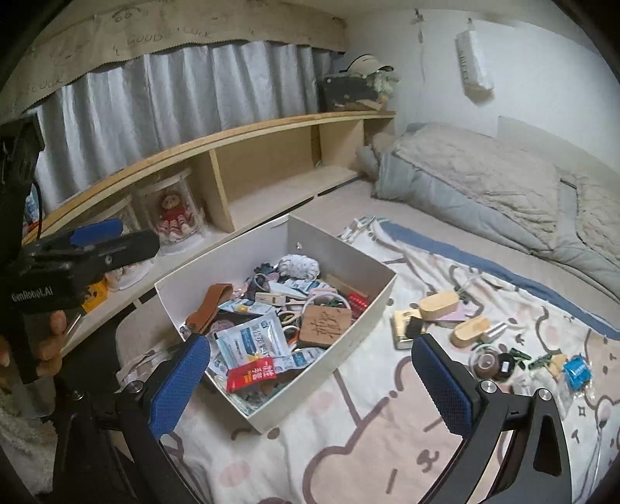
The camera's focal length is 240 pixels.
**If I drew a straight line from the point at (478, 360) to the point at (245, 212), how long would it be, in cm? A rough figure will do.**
75cm

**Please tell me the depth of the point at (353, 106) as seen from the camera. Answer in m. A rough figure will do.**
0.97m

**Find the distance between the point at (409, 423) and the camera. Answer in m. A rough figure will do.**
0.26m

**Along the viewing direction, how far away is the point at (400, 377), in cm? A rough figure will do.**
33cm

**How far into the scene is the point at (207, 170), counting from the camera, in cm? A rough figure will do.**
56cm

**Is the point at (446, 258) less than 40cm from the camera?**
nope

